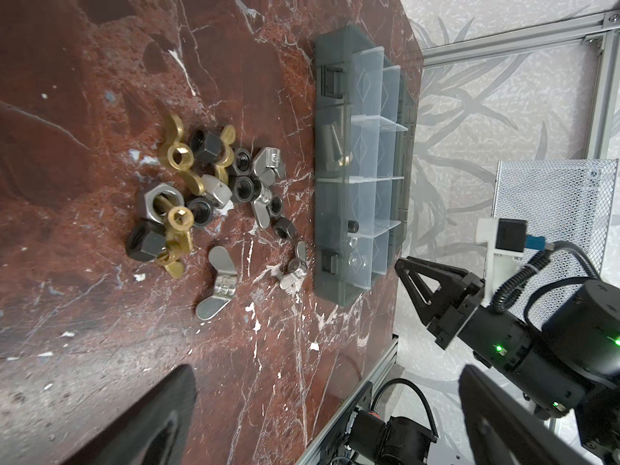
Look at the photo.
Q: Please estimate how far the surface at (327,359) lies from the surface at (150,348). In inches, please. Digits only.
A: 11.2
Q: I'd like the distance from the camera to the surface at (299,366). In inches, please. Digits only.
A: 13.7
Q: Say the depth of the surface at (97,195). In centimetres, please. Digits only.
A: 15.6
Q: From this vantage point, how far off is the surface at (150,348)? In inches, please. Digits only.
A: 7.5
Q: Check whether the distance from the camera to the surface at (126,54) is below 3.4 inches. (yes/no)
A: no
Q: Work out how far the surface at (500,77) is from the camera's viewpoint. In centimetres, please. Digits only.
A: 59.4
